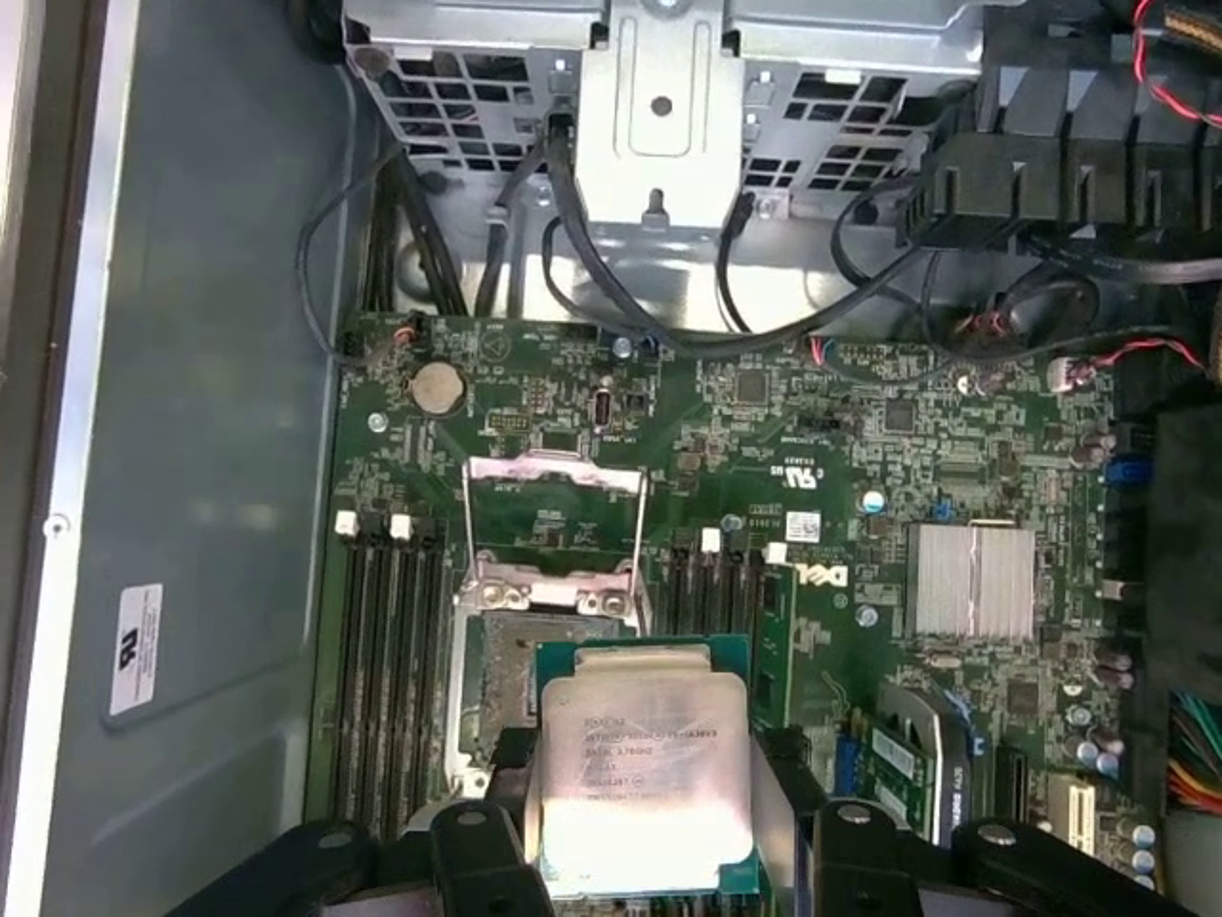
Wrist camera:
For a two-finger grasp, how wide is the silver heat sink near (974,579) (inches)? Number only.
1.8
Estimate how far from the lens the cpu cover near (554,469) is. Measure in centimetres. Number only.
25.6
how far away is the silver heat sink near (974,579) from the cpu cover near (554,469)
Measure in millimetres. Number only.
163
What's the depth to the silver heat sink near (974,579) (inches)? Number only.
11.1
